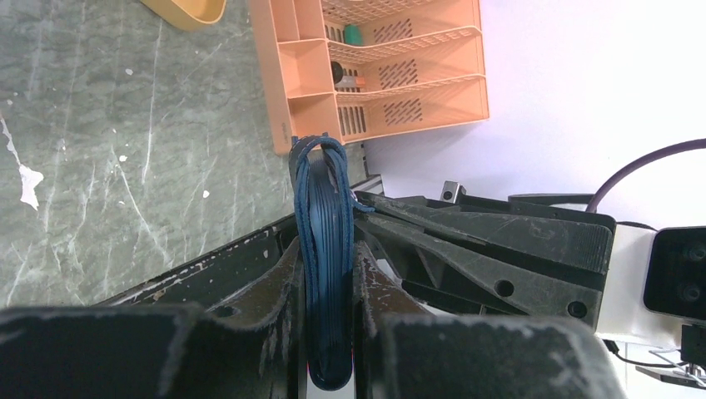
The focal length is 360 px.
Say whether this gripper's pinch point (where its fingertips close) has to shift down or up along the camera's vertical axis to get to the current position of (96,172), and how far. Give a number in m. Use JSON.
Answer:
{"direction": "up", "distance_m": 0.047}

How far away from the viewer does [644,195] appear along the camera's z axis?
0.654 m

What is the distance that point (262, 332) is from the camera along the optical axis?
0.174ft

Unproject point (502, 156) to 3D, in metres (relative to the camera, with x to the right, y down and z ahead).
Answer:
(0.306, -0.092, 0.728)

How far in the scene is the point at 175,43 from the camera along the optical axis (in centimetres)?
43.1

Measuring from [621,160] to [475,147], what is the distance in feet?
0.833

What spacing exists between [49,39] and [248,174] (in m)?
0.258

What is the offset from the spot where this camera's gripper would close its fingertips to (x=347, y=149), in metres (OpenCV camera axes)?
(-0.003, -0.129, 0.617)

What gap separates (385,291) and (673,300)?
15.6 centimetres

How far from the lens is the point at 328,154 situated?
0.435 ft

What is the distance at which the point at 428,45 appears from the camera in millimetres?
705

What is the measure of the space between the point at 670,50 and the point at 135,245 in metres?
0.817

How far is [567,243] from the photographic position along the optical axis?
0.166 metres

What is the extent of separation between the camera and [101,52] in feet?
1.183

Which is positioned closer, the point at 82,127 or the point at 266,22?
the point at 82,127

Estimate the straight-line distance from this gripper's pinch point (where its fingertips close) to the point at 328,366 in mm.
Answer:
49

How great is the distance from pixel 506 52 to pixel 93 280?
73.1 cm

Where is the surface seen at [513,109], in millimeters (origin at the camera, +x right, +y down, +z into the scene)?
(314, -180, 696)

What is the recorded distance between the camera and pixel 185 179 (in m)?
0.435

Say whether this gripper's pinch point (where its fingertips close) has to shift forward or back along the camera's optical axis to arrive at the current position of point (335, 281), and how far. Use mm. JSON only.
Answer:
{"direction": "back", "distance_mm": 27}

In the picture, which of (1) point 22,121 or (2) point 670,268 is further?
(1) point 22,121

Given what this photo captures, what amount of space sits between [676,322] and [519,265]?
0.075 meters

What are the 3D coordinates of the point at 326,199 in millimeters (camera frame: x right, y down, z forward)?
(-9, -1, 128)

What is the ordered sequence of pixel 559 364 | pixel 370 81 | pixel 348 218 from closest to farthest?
pixel 559 364 → pixel 348 218 → pixel 370 81

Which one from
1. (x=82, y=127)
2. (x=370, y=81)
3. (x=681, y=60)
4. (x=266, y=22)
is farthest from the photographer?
(x=370, y=81)

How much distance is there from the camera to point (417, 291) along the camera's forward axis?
21.2 cm
